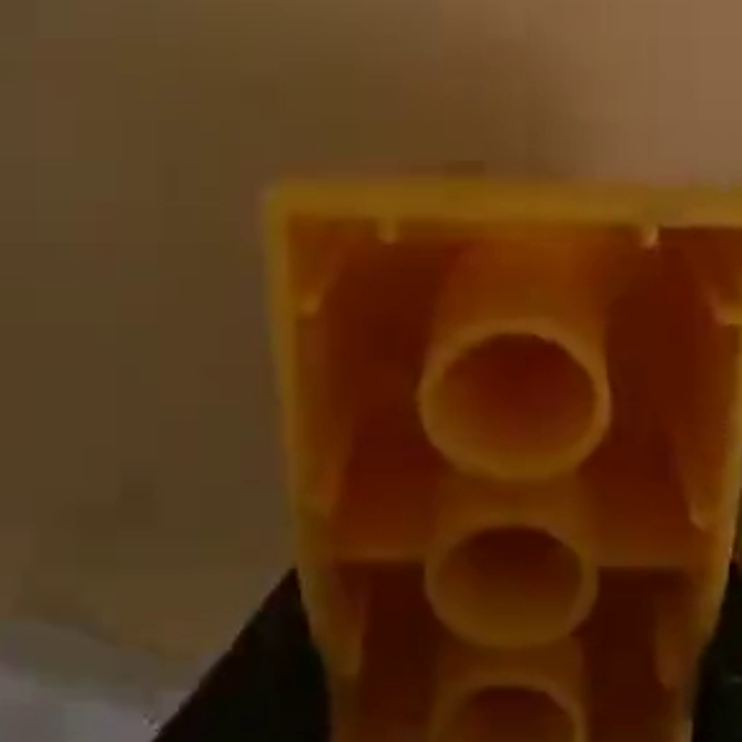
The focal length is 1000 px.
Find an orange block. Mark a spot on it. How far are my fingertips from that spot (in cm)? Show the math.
Where the fingertips would meet: at (511, 613), depth ≈ 9.5 cm
Orange block: at (516, 363), depth ≈ 7.4 cm
Ahead = object depth - fingertip depth = 7.4 - 9.5 = -2.1 cm
Right of the fingertips ≈ 0.0 cm
Down from the fingertips ≈ -2.6 cm
Total distance = √(ahead² + right² + down²) = √((-2.1)² + 0.0² + (-2.6)²) = 3.3 cm
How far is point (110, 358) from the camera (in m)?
0.112
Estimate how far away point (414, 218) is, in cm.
6.9
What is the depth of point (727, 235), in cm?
7.1
